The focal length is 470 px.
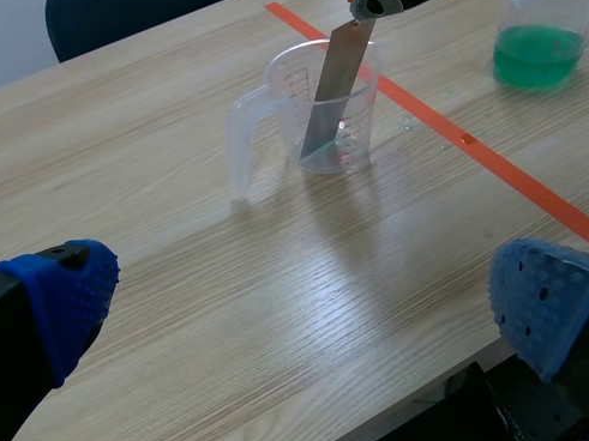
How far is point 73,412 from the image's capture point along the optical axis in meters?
0.297

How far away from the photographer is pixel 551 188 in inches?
15.15

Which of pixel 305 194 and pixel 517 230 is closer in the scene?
pixel 517 230

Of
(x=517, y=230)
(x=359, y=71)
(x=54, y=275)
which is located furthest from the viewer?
(x=359, y=71)

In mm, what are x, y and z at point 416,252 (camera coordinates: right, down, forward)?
(91, 24, 357)

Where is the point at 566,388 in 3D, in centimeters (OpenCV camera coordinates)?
(5.0, 3.1, 8.8)

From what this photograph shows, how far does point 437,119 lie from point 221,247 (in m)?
0.240

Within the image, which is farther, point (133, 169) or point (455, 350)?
point (133, 169)

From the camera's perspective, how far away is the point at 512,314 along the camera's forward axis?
103 mm

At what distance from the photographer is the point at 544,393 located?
49.4 centimetres

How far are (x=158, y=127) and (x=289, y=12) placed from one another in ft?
0.871

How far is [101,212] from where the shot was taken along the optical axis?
42.0 cm

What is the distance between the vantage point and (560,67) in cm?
45.4

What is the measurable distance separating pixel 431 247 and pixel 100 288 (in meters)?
0.296

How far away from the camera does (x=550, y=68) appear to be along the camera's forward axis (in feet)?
1.487

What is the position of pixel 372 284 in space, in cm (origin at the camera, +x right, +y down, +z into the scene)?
(5.6, 4.6, 34.2)

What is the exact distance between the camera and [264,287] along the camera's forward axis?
1.146 ft

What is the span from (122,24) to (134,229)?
39.8 cm

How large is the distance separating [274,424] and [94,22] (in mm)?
599

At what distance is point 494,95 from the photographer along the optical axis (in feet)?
1.546

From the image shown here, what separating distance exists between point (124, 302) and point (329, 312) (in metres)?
0.156

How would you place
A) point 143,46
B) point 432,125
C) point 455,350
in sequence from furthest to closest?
point 143,46 > point 432,125 > point 455,350

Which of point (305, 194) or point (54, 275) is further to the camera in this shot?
point (305, 194)
